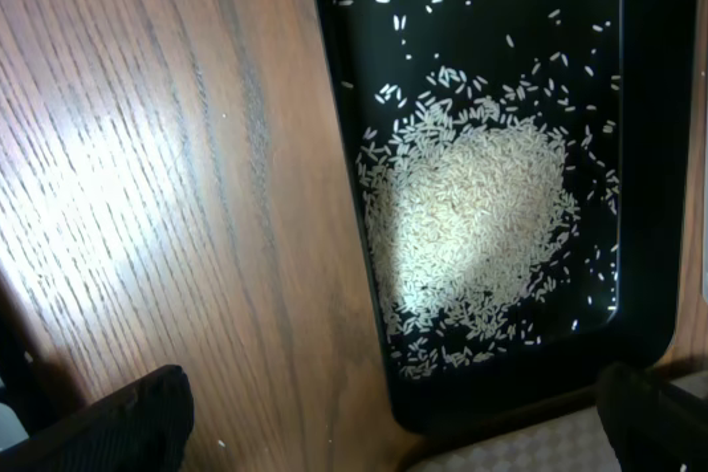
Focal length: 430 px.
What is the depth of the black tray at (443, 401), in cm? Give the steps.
Real size ~ 19.2 cm
Edges: (357, 214), (682, 214)
Apparent size = 682 - 357 = 325 px
Depth = focal length * real size / apparent size = 430 * 19.2 / 325 = 25.4 cm
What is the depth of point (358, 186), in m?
0.239
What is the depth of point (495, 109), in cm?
24.4
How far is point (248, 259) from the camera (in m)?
0.240
